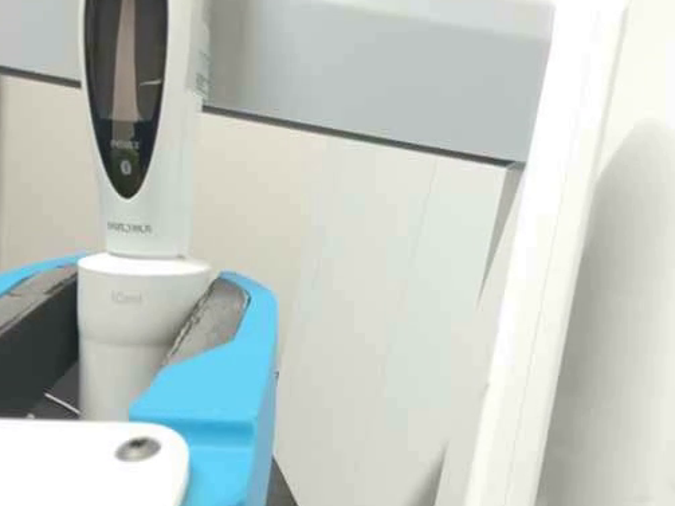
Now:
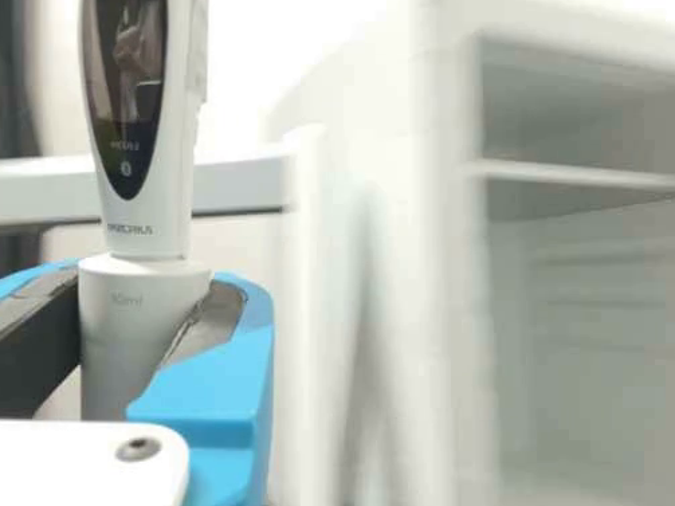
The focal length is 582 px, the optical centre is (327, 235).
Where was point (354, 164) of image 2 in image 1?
[629, 73]
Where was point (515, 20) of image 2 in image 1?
out of view
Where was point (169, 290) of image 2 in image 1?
moved
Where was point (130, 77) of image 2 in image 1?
moved
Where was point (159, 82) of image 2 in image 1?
moved
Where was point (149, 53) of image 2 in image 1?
moved
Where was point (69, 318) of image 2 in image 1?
on the gripper
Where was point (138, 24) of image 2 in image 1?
moved
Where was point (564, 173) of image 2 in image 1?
out of view
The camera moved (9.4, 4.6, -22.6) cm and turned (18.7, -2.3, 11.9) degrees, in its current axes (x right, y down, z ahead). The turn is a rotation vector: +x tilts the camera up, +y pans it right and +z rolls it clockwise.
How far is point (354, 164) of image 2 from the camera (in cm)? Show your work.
Match in image 1: (629, 73)
Lens distortion: small
Without the rotation = (629, 73) rotated by (-18.7, 2.3, -11.9) degrees = (623, 206)
Parallax in x = 623 − 354 = 269 px
Pixels from centre = 623 − 327 = 296 px
Depth = (focal length × move right − pixels from centre × move ahead) ÷ parallax = (582 × 9.4 − 296 × (-22.6)) ÷ 269 = (5470.8 − (-6689.6)) ÷ 269 = 12160.4 ÷ 269 = 45.2 cm
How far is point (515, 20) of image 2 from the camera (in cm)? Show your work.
Match in image 1: out of view, so can't triangulate
Depth by eye ≈ 39.6 cm
